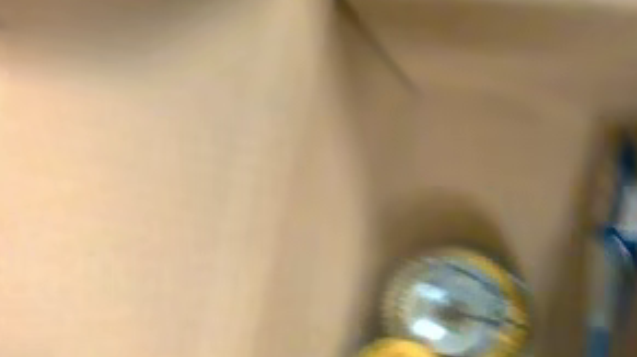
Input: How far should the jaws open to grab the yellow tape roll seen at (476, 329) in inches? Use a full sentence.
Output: The yellow tape roll seen at (476, 329) measures 1.8 inches across.
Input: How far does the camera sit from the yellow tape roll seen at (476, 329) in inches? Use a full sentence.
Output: Looking through the camera, the yellow tape roll seen at (476, 329) is about 8.9 inches away.
